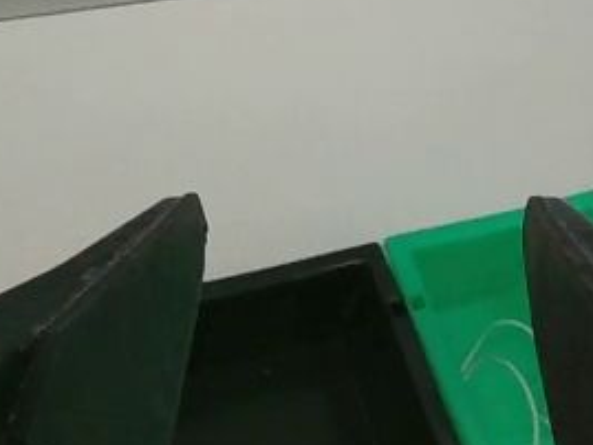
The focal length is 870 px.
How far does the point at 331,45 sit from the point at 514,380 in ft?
0.80

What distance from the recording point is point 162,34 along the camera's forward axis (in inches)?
21.52

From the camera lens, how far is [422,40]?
56.8 centimetres

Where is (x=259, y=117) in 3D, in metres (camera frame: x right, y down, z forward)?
(-0.022, -0.063, 0.521)

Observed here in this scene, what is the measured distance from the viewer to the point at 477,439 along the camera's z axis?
35.3cm

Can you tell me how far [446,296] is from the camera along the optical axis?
0.44m

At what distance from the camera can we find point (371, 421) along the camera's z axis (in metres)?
0.43

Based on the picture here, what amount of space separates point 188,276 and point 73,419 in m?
0.05

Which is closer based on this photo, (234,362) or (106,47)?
(234,362)

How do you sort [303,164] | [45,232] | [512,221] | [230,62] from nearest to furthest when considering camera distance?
1. [512,221]
2. [45,232]
3. [303,164]
4. [230,62]

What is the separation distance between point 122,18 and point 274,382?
10.10 inches

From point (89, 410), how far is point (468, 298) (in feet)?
1.22

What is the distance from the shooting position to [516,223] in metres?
0.41

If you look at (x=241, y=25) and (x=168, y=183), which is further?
(x=241, y=25)

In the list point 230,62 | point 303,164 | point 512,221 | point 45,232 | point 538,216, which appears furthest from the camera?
point 230,62

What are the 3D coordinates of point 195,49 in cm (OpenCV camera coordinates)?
(-6.3, -10.9, 54.3)

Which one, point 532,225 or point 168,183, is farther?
point 168,183

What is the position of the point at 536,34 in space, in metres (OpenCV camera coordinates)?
(0.169, -0.132, 0.582)

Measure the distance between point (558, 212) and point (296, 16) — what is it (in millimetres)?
460

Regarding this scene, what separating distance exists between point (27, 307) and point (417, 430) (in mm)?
295

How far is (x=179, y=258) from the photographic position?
0.13m

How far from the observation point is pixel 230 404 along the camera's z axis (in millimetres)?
427

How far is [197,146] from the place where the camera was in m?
0.51
